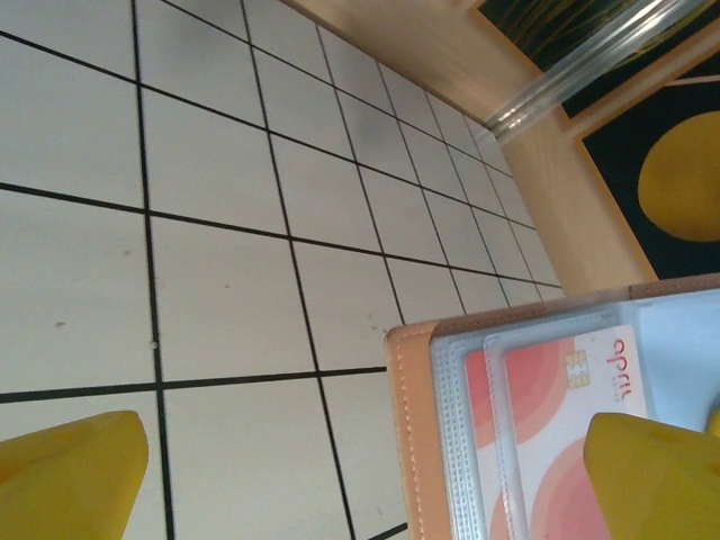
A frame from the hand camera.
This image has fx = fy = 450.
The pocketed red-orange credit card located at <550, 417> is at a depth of 13.6 cm.
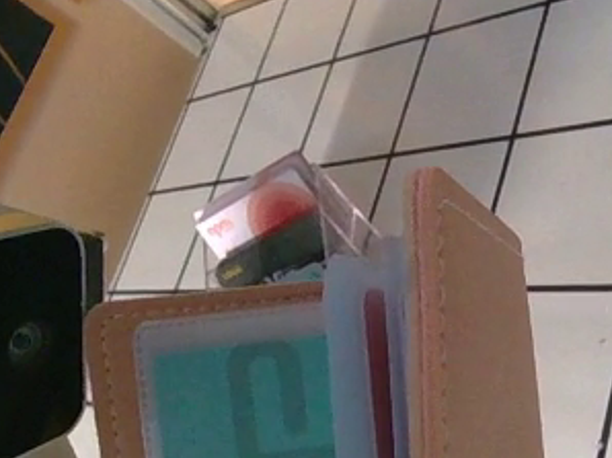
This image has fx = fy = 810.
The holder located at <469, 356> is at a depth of 9.2 cm.
